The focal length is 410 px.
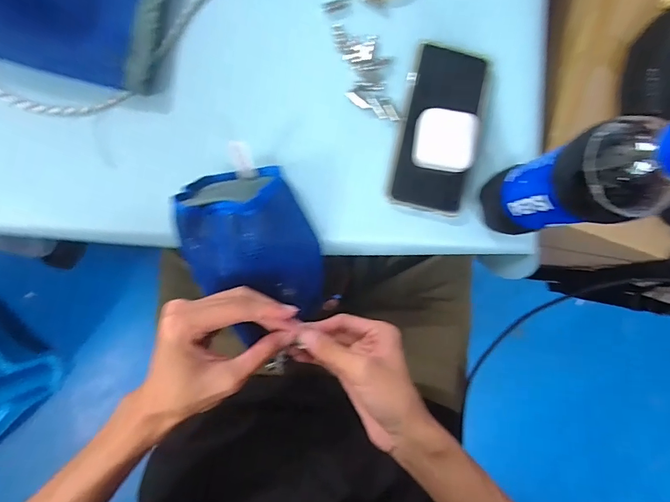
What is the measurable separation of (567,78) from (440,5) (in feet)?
0.568

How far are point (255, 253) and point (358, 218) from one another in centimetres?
10.8

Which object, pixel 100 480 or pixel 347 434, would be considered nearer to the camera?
pixel 100 480

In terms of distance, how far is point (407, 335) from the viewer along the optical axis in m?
0.516

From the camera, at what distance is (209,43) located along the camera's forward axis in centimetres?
40.3

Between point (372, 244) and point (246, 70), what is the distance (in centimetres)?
20.9

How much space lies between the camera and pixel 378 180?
1.325ft

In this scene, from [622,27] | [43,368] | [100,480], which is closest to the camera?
[100,480]

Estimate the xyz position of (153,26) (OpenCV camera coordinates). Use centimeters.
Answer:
(-16.5, -20.6, 39.2)

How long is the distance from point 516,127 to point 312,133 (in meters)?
0.208

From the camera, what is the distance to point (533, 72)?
41.2 cm

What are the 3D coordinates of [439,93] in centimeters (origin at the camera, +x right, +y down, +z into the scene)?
(10.5, -15.8, 40.2)

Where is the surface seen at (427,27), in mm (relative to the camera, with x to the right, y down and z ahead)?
(94, -225, 406)

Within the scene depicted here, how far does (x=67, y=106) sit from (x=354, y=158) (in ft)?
0.876

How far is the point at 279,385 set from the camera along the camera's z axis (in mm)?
458

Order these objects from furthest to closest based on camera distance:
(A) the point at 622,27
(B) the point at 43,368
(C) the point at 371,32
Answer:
(B) the point at 43,368 > (A) the point at 622,27 > (C) the point at 371,32

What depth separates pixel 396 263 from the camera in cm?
55.6

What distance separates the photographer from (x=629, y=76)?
436 millimetres

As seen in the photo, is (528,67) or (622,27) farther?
(622,27)

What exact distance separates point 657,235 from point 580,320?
961 millimetres

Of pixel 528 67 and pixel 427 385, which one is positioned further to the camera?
pixel 427 385

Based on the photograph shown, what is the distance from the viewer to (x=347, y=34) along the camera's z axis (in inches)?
15.83

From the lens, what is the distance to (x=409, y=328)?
516mm
